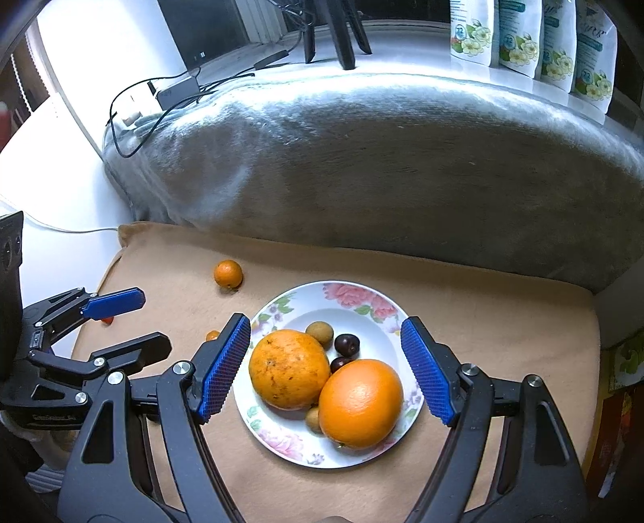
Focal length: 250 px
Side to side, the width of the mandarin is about 40 millimeters.
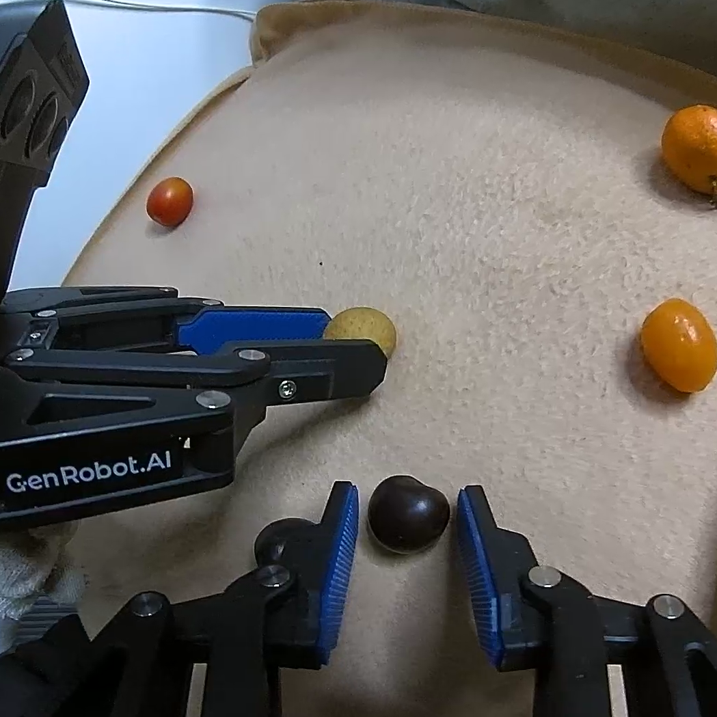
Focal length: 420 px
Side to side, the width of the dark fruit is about 24 millimeters.
